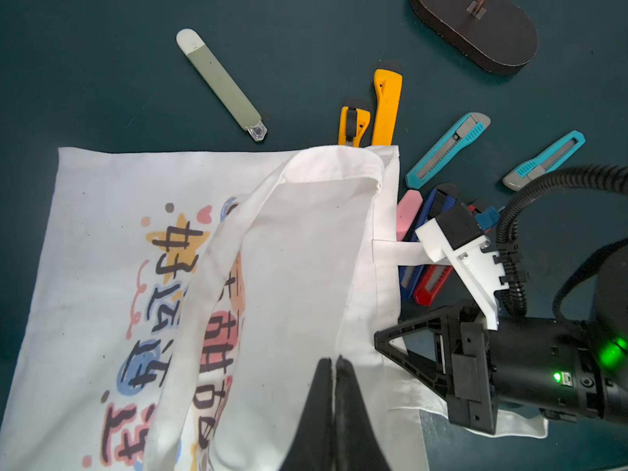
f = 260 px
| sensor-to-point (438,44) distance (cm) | 37.8 |
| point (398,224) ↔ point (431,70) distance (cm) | 23.2 |
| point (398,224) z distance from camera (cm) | 31.5 |
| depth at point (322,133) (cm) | 33.7 |
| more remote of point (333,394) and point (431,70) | point (431,70) |
